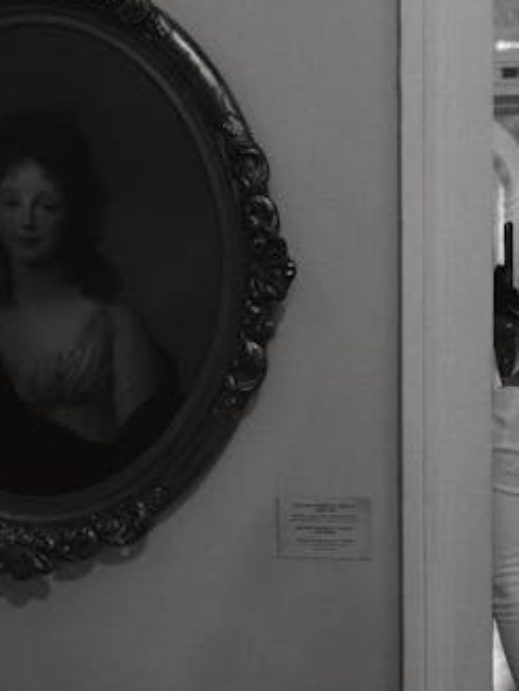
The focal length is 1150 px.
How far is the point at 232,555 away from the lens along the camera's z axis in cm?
225

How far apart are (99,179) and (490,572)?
1.04 meters

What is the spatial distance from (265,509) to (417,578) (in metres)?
0.31

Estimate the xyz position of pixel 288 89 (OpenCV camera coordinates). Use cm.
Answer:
(6, -49, 214)

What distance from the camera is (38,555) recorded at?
7.33 ft

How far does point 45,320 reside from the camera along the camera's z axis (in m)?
2.21

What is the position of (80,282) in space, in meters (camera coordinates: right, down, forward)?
(-0.34, -0.12, 2.19)

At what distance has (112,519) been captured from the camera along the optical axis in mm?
2201

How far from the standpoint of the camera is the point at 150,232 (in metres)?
2.16

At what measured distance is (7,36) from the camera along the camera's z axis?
7.12 ft

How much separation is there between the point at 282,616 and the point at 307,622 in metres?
0.05

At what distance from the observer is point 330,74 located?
2.13m

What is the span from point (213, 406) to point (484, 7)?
89 centimetres

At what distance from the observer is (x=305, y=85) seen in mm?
2139

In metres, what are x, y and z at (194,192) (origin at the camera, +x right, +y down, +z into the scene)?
(-0.12, -0.29, 2.15)

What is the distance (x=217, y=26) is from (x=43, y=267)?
0.57 m

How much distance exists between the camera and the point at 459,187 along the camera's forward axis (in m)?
2.10

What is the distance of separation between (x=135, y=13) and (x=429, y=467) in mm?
1003
